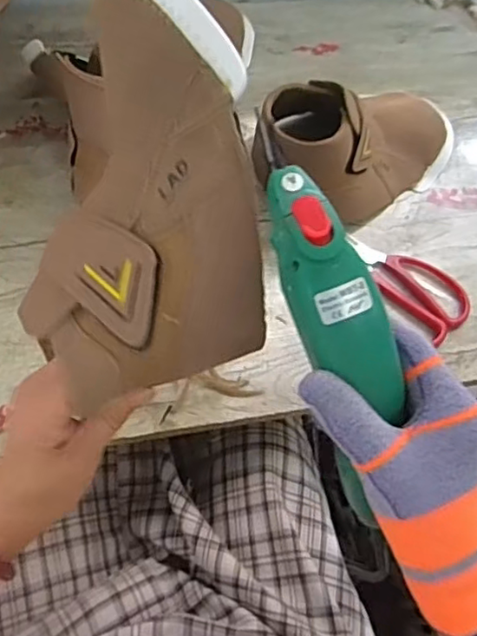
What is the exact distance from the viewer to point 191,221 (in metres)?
0.311

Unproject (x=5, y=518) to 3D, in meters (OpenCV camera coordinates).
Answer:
(-0.127, 0.107, 0.346)

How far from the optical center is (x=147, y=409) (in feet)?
1.819

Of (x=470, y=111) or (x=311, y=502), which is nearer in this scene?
(x=311, y=502)

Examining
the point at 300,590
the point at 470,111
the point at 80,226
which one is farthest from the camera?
the point at 470,111

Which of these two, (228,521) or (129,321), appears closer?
(129,321)

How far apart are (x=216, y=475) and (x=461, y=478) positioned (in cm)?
35.2

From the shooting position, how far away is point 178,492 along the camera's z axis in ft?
1.908

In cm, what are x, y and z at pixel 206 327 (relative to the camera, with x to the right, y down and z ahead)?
(-1.7, 0.4, 32.6)

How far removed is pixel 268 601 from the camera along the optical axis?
52.0cm

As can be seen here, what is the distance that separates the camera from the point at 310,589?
53.1cm

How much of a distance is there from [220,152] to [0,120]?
49.9cm

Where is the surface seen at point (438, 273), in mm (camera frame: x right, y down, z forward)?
(212, -49, 659)

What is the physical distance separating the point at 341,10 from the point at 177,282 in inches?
29.02

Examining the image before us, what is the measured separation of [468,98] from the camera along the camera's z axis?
2.681 ft

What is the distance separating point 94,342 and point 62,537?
1.019ft

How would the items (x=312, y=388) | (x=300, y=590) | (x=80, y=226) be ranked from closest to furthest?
(x=312, y=388) → (x=80, y=226) → (x=300, y=590)

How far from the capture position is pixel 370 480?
30.3cm

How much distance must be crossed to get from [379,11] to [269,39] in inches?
7.81

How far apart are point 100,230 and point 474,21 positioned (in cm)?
82.9

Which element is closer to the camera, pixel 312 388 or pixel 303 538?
pixel 312 388

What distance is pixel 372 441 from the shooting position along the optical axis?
295mm

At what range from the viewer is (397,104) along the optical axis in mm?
721
